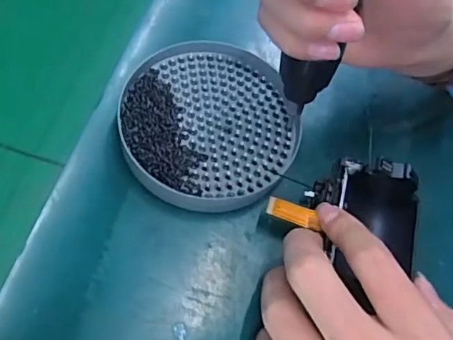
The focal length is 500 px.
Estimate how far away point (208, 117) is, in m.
0.312
